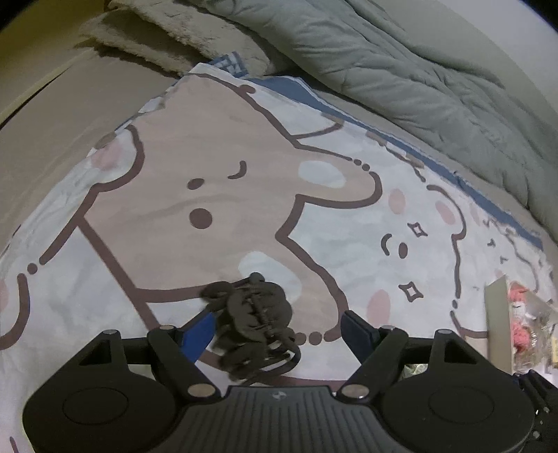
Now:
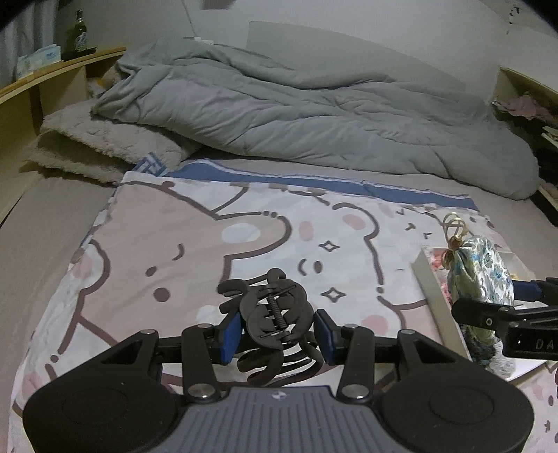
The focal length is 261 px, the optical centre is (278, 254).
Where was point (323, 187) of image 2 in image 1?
[421, 160]
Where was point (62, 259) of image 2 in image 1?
[88, 141]
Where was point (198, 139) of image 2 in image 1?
[292, 57]
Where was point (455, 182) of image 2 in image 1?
[530, 214]
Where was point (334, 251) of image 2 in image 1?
[421, 238]
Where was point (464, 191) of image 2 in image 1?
[536, 228]
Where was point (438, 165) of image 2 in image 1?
[523, 190]
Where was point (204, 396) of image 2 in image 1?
on the gripper
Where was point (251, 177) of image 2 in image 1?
[345, 117]
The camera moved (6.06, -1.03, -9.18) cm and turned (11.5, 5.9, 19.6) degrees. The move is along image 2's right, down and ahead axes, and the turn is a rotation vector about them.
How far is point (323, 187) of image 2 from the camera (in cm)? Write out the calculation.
Same point in image 1: (421, 160)
Lens distortion: too large to triangulate
Estimated depth: about 55.8 cm
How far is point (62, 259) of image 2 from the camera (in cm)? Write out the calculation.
Same point in image 1: (88, 141)
Lens distortion: too large to triangulate
Estimated depth: about 34.9 cm
